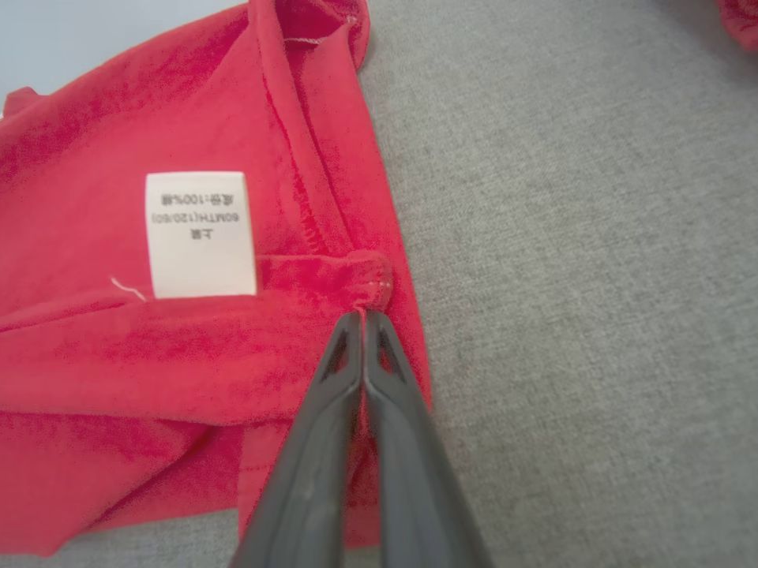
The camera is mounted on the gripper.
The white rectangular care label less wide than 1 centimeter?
no

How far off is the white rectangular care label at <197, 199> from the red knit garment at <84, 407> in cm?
7 centimeters

